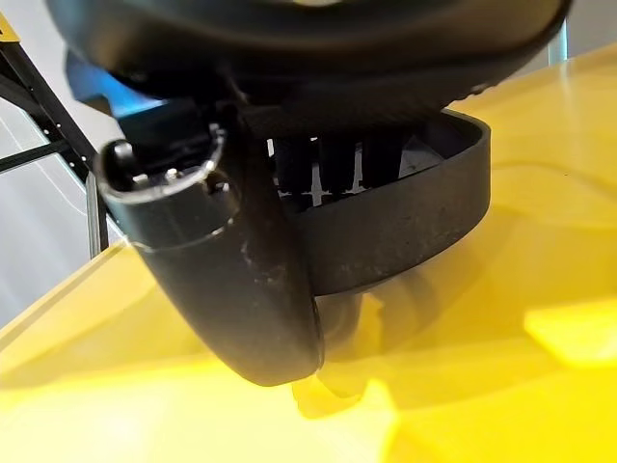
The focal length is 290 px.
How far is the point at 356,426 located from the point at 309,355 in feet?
0.154

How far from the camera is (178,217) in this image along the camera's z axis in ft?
0.163

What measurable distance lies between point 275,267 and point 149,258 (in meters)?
0.024

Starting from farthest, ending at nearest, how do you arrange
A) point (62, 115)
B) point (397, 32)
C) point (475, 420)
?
point (62, 115), point (475, 420), point (397, 32)

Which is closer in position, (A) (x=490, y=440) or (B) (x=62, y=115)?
(A) (x=490, y=440)

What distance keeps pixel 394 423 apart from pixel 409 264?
55mm

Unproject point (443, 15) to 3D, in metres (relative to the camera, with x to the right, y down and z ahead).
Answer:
(0.020, -0.033, 0.043)

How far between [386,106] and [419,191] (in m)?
0.030

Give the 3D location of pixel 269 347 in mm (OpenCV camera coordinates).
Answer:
(-9, 25, 68)

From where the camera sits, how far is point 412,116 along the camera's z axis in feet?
0.213

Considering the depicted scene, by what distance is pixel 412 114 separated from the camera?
64mm

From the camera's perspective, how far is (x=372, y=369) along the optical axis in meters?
0.115

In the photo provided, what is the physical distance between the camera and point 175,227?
50mm

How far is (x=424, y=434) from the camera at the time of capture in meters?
0.091

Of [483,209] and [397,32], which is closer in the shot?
[397,32]

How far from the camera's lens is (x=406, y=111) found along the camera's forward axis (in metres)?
0.063

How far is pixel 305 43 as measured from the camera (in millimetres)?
44

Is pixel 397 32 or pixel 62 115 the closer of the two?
pixel 397 32

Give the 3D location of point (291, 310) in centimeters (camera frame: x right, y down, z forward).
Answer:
(-0.4, 1.6, 6.7)

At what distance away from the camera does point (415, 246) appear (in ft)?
0.282

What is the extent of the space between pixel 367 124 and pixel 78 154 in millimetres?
593

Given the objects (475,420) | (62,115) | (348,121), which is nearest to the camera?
(348,121)

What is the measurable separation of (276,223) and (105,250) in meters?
0.581
